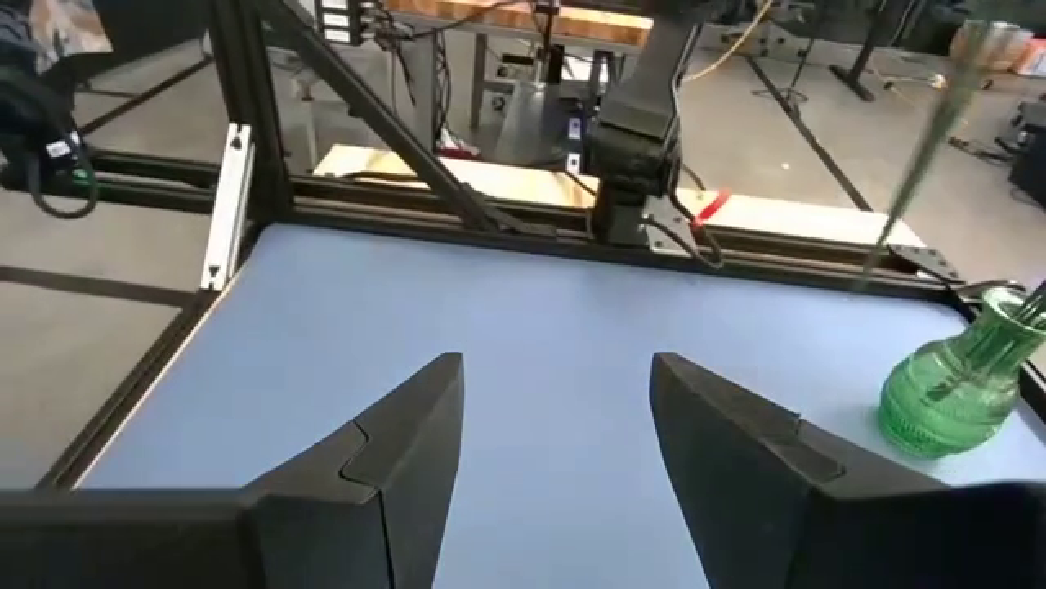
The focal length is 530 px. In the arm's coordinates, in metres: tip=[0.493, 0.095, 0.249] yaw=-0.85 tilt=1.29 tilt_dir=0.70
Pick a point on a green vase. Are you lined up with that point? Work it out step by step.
Green vase: at (950, 390)
Spot straight below the gripper: below the picture
Offset right in the picture: about 0.310 m
Offset up in the picture: about 0.180 m
Picture right, in the arm's axes = (cos(yaw), sin(yaw)) = (cos(-0.85), sin(-0.85)) = (0.660, -0.751)
Picture up, in the arm's axes = (-sin(yaw), cos(yaw)) = (0.751, 0.660)
Move = offset right * picture right + offset up * picture up = 0.310 * (0.660, -0.751) + 0.180 * (0.751, 0.660) = (0.340, -0.114) m
Goal = tip + move = (0.493, 0.095) + (0.340, -0.114) = (0.833, -0.019) m
Length of the move = sqrt(0.340^2 + (-0.114)^2) = 0.359 m
Lined up (within 0.02 m)? 0.359 >= 0.02, so no
